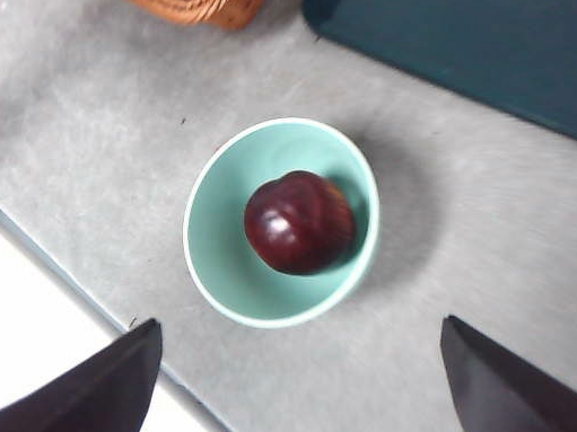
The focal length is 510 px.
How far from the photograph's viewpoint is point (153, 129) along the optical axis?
0.415 meters

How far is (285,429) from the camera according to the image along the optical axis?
12.15 inches

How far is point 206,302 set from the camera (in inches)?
13.94

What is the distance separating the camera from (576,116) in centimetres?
28.0

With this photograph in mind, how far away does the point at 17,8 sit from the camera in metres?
0.535

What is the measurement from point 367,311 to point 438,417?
0.069 metres

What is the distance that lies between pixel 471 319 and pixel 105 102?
0.345m

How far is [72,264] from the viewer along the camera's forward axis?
41.2 centimetres

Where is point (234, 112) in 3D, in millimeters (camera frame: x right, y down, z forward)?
(-41, -79, 386)

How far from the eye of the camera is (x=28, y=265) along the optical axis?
17.16 inches

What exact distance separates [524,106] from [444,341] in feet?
0.723

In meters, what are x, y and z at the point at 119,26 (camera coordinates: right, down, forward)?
(-0.152, -0.171, 0.463)

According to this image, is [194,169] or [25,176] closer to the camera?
[194,169]

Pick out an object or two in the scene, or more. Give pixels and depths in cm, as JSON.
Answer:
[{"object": "green bowl", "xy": [213, 246], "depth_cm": 30.8}]

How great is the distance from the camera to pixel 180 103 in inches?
16.15

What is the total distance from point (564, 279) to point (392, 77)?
164mm

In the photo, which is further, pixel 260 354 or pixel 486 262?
pixel 260 354

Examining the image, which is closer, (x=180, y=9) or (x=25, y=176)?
(x=180, y=9)
